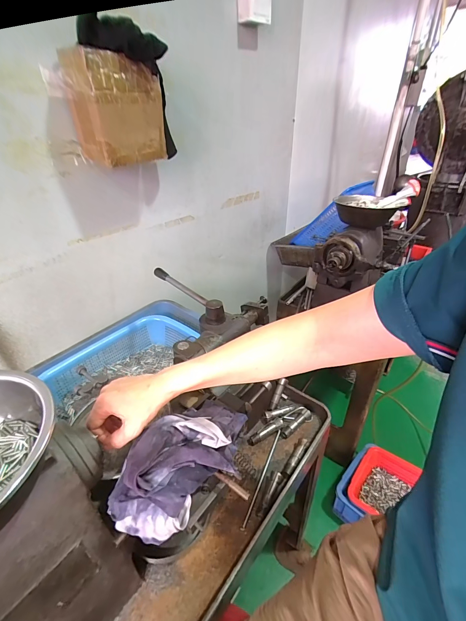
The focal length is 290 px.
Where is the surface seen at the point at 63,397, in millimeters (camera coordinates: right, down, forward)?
(-372, 190, 632)

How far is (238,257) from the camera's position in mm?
1139

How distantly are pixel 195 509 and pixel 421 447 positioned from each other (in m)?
1.309

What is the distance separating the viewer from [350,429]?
1119 mm

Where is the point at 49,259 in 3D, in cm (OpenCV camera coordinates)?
(-41.7, -11.6, 65.3)

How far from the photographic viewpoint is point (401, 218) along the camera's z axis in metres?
1.454

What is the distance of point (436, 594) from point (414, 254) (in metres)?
1.225

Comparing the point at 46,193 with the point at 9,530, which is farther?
the point at 46,193

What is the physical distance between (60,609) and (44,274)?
58.8 cm

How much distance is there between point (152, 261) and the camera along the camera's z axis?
865 millimetres

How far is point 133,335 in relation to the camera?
0.740 metres

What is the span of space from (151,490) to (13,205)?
1.919 ft

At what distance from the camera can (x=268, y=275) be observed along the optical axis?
4.811 ft

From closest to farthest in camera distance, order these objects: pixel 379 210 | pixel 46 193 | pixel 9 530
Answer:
pixel 9 530
pixel 46 193
pixel 379 210

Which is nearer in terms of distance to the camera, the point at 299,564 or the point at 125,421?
the point at 125,421

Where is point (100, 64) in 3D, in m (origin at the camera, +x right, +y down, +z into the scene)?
(-0.226, -0.419, 0.490)

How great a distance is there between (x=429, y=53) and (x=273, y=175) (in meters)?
1.109

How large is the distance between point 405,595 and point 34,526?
1.111 ft

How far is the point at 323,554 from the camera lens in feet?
1.053

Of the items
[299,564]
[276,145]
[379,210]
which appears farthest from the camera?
[276,145]

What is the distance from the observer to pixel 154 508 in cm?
30.6

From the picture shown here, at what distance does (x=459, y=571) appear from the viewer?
20.6cm

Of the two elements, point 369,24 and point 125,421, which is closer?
point 125,421
